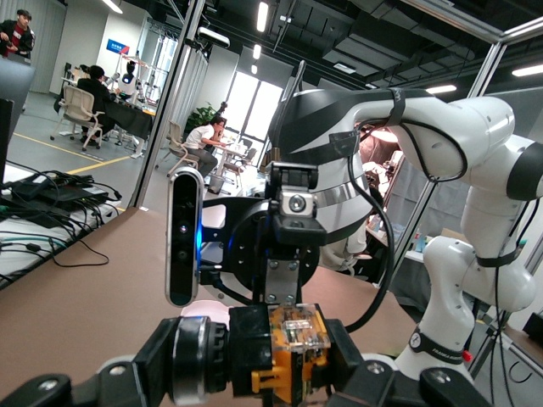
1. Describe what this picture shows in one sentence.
A black gripper assembly with a camera and an orange part is in the foreground over a brown tabletop, with a white robot arm on the right and people sitting at desks in a workshop-like office behind.
2. Need to know the nearer one: pixel (164,376) or pixel (429,192).
pixel (164,376)
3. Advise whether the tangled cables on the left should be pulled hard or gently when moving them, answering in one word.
Gently
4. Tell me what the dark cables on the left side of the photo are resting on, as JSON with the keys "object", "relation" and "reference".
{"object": "dark cables", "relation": "on", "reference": "white table"}
5. depth check: pixel (373,118) vs the point at pixel (293,352), which is farther
pixel (373,118)
